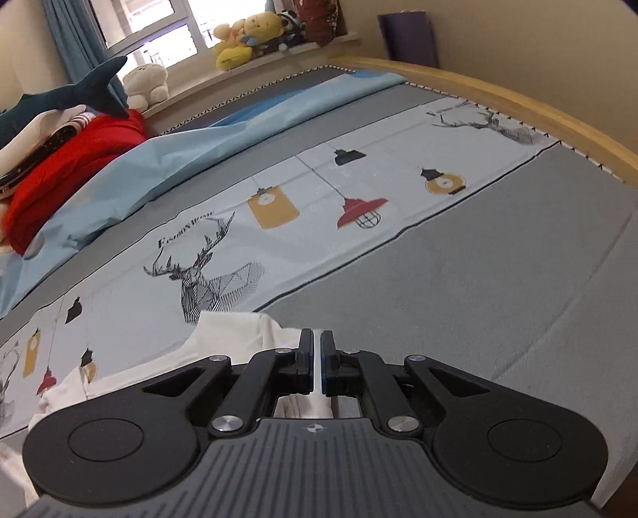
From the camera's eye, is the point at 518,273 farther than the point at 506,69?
No

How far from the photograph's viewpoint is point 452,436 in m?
0.050

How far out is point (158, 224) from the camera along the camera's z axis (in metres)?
0.551

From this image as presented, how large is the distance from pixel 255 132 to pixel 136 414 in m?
0.744

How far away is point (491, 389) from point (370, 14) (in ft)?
4.703

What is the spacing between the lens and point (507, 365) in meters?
0.211

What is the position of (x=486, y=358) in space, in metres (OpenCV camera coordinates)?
(0.149, 0.080, 0.223)

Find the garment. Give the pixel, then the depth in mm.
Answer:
(235,339), 297 mm

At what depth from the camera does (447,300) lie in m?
0.276

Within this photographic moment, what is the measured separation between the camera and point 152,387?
0.226ft

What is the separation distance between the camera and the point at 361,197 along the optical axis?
42.4 centimetres

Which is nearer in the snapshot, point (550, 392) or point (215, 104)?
point (550, 392)

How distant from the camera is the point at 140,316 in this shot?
383 millimetres

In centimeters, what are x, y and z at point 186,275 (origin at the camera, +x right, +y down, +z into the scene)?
(-19.3, 1.2, 41.5)

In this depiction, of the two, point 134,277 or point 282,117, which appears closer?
point 134,277

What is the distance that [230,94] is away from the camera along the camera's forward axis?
109.4cm

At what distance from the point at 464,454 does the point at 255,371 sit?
0.060 m

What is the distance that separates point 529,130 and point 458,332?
19.20 inches
